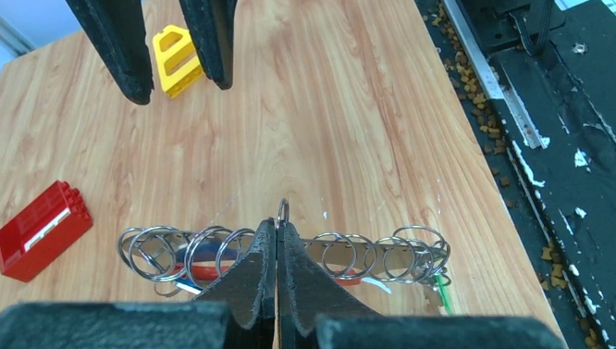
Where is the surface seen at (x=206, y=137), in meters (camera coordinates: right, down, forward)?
(-0.115, -0.042, 0.446)

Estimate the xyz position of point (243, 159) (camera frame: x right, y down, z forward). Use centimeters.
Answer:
(-6.7, -1.5, 41.2)

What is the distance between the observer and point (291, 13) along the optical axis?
513mm

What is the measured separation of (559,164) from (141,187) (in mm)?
398

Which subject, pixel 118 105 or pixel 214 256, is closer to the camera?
pixel 214 256

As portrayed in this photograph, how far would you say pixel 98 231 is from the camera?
0.425m

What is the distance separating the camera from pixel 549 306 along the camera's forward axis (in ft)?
0.876

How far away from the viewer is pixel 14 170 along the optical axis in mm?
535

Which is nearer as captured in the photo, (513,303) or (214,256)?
(214,256)

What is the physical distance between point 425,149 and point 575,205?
116mm

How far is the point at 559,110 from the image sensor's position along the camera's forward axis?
0.335 metres

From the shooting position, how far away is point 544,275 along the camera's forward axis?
0.943 ft

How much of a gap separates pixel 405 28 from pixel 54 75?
562mm

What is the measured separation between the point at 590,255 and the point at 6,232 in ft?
1.830

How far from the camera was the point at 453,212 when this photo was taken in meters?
0.318

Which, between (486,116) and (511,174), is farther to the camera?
(486,116)

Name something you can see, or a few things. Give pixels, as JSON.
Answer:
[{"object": "keyring", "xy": [364, 254]}]

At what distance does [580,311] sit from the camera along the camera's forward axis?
0.266 m
